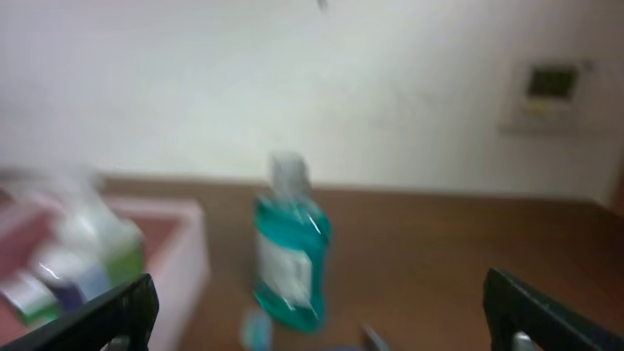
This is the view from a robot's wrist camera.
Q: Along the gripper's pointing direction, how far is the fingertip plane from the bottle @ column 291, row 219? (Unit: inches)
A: 6.1 inches.
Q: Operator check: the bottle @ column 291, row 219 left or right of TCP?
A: Left.
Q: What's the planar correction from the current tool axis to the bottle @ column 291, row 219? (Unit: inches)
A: Left 0.6 inches and down 2.9 inches.
